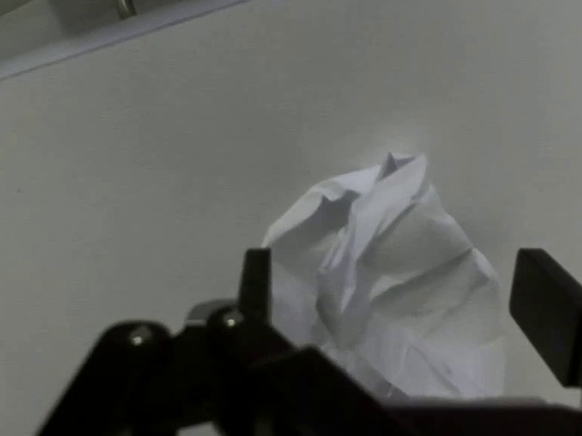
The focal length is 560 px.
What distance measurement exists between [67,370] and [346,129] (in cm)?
16.4

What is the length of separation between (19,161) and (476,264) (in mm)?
149

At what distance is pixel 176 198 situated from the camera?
0.183 m

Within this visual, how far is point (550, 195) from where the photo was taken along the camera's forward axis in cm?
17.2

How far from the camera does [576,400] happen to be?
0.225 metres

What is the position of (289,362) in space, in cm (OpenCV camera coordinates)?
(0.0, 2.5, 9.7)

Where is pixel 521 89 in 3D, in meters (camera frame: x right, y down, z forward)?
(0.064, -0.035, 0.154)

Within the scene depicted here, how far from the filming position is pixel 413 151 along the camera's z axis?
16.7 cm

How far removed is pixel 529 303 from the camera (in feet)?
0.501

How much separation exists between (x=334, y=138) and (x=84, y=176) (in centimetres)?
8.2

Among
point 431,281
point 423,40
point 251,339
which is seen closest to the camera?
point 251,339

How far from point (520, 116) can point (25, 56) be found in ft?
0.483

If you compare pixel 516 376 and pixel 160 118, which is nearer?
pixel 160 118

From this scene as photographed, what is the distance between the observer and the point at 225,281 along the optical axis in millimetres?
203

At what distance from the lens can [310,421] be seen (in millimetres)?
84

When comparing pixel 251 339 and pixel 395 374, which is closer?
pixel 251 339

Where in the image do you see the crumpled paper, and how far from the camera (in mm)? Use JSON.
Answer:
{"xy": [398, 281], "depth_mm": 174}

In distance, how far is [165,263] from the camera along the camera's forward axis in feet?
0.654
